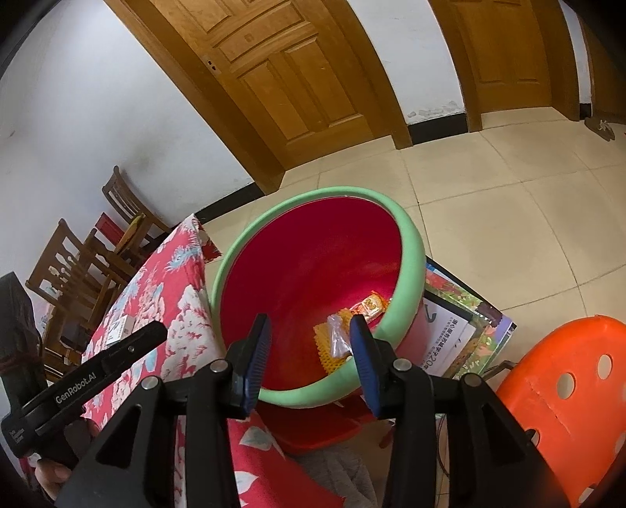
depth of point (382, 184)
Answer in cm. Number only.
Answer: 106.4
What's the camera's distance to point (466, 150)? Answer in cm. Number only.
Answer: 90.9
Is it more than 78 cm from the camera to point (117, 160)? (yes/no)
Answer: yes
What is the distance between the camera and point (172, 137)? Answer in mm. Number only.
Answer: 1215
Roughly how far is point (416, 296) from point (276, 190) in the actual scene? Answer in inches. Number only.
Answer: 58.8
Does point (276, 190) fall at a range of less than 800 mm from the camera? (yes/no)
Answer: no
